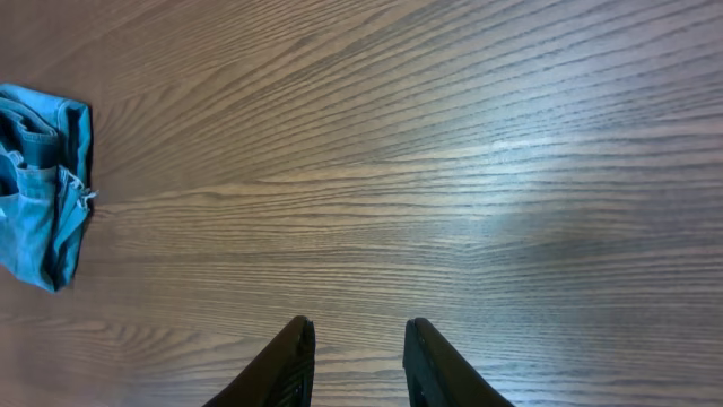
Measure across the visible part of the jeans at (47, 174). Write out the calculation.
Physical size ≈ 26.6 cm
Endpoints: (47, 95), (47, 288)
Apparent size = 288 - 95 = 193 px
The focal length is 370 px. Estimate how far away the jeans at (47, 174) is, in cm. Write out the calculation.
Depth = focal length * physical size / apparent size = 370 * 26.6 / 193 = 51.0 cm
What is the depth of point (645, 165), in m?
0.226
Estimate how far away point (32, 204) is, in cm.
47.5
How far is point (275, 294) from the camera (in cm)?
36.6
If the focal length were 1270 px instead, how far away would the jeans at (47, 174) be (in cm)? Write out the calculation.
Depth = focal length * physical size / apparent size = 1270 * 26.6 / 193 = 175.0 cm
